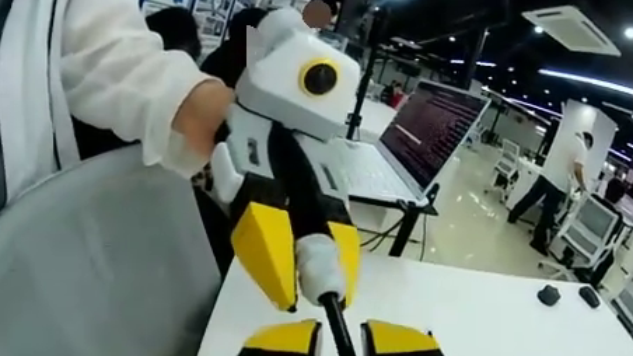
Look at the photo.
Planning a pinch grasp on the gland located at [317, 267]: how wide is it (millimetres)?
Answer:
Roughly 19 mm.
